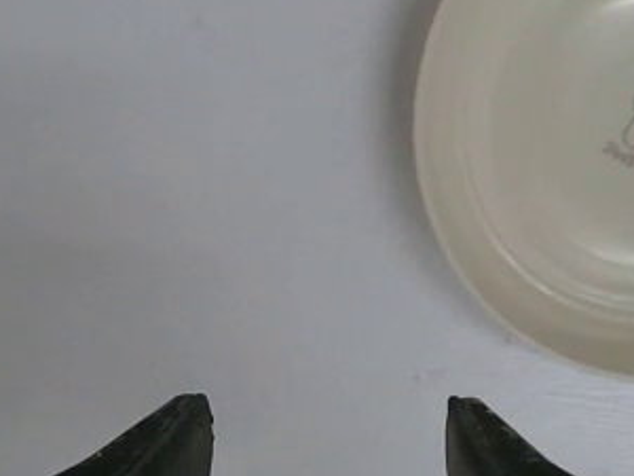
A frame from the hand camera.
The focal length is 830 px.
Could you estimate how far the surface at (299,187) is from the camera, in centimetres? About 32.2 centimetres.
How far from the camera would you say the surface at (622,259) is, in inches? About 12.3 inches.
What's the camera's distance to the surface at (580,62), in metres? About 0.295 metres.
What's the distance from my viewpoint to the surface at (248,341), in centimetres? About 34.0 centimetres.
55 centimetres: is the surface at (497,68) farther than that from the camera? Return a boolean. False
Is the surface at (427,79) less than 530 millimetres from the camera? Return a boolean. True
